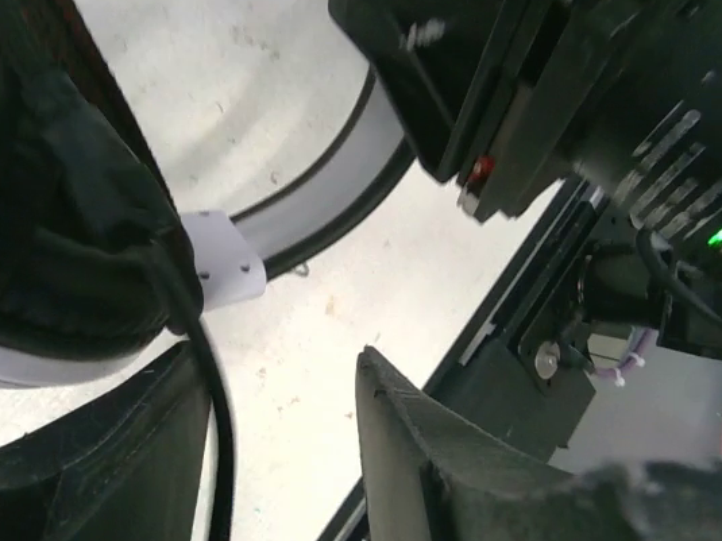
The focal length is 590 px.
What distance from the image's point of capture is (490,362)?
17.21 inches

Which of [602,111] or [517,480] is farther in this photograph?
[602,111]

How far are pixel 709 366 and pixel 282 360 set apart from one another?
545 mm

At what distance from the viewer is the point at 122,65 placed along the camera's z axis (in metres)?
0.254

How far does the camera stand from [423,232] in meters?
0.382

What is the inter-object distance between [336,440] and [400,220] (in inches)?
5.53

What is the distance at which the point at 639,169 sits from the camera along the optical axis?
0.434 ft

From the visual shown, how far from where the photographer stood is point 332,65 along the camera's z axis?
0.326 m

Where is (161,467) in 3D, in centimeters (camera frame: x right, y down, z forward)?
(-3.4, 3.4, 9.7)

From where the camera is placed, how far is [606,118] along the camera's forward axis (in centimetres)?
13.1

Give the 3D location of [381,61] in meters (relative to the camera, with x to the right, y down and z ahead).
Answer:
(0.006, -0.069, 0.196)

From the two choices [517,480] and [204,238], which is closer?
[517,480]

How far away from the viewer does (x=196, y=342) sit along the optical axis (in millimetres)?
139

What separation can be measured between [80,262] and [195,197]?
0.162m

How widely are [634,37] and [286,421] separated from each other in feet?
0.873

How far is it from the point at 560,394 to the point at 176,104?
1.246 feet

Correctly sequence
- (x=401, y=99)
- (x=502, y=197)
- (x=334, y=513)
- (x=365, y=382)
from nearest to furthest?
(x=365, y=382), (x=502, y=197), (x=401, y=99), (x=334, y=513)

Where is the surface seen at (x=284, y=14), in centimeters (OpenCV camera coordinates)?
(-4.1, -13.3, 30.4)

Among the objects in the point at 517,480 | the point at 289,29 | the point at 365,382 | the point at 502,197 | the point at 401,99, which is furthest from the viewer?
the point at 289,29

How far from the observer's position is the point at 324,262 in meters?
0.335

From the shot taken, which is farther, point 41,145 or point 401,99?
point 401,99

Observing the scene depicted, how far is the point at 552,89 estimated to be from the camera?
126mm

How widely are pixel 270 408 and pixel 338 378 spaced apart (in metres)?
0.048
